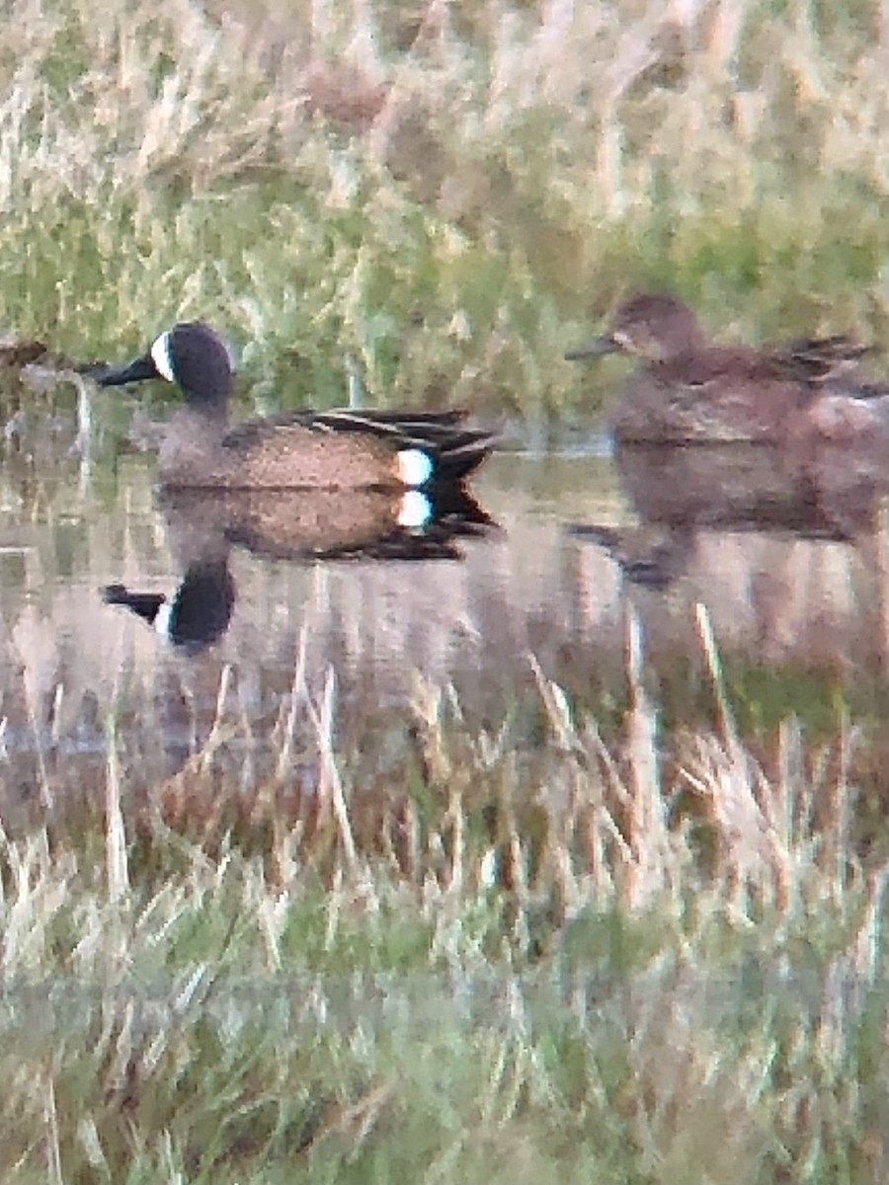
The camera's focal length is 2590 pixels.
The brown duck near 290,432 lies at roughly 2.3 m from the camera.
